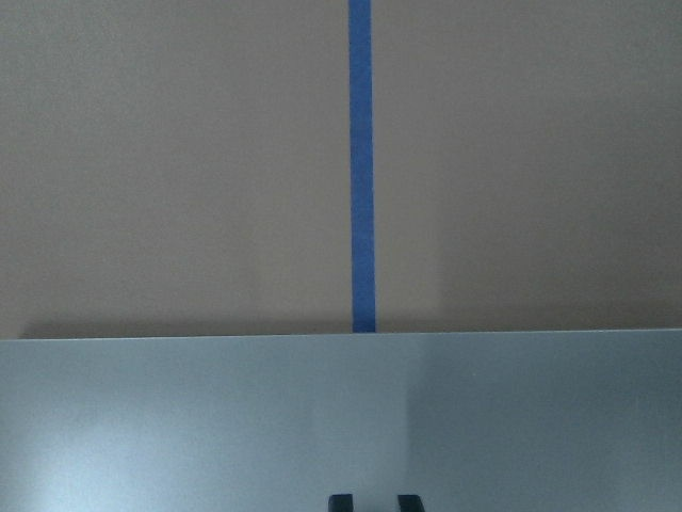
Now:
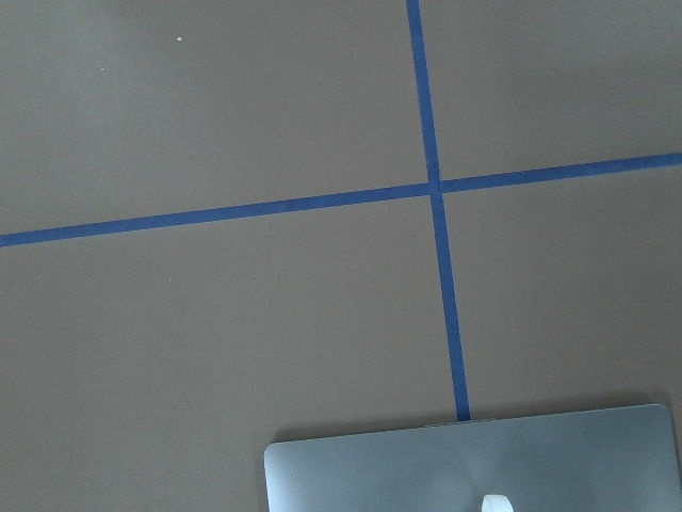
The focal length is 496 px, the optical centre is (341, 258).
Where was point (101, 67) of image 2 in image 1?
out of view
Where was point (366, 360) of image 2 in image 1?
[201, 211]
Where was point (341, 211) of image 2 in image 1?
out of view
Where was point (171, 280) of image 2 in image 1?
out of view
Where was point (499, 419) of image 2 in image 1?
[426, 333]
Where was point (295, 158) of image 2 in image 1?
out of view
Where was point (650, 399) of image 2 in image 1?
out of view
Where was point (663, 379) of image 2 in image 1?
out of view
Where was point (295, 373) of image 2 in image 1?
[72, 225]
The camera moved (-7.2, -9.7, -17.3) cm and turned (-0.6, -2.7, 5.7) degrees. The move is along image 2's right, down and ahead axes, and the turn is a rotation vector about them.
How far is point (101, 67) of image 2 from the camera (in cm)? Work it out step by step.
Same point in image 1: out of view, so can't triangulate
Estimated depth ≈ 42.0 cm
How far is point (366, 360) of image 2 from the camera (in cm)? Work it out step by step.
Same point in image 1: (201, 211)
Lens distortion: small
Without the rotation = (201, 211) rotated by (0.6, 2.7, -5.7) degrees = (222, 219)
Parallax in x = 222 - 366 = -144 px
Pixels from centre = 222 - 341 = -119 px
Depth = (focal length · move right - pixels from centre · move ahead) / parallax = (496 · (-7.2) - (-119) · (-17.3)) / (-144) = (-3571.2 - 2058.7) / (-144) = -5629.9 / (-144) = 39.1 cm
